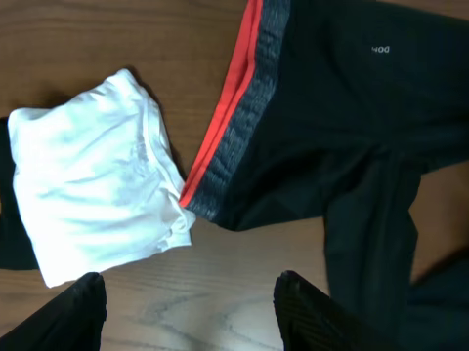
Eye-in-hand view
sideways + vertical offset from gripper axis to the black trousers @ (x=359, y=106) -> right 22.5 centimetres and down 3.1 centimetres
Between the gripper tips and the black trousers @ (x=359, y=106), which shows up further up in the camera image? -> the black trousers @ (x=359, y=106)
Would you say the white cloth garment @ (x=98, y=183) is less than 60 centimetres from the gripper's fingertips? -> yep
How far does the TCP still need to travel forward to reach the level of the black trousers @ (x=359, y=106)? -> roughly 35.0 centimetres
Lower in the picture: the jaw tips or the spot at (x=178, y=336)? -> the spot at (x=178, y=336)
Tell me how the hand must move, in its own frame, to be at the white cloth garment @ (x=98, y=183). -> left 11.0 centimetres, down 10.2 centimetres and forward 26.3 centimetres
